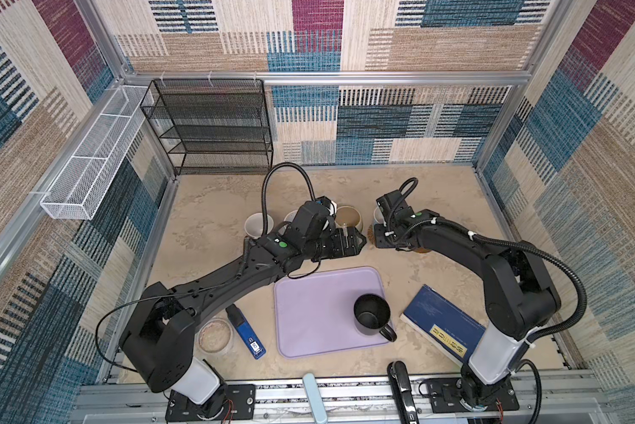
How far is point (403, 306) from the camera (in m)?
0.89
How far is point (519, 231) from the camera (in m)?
1.05
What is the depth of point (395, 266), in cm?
96.5
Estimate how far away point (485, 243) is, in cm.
55.1
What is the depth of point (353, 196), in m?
1.16
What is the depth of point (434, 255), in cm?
99.0
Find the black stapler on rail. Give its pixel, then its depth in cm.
(396, 370), 74.3 cm
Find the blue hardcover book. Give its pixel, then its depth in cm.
(434, 318), 85.9 cm
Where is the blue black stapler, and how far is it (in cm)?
(254, 340), 79.9 cm
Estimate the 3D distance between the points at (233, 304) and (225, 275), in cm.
36.7
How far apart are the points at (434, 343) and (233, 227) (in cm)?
67.9
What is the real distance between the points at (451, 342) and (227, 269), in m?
0.62
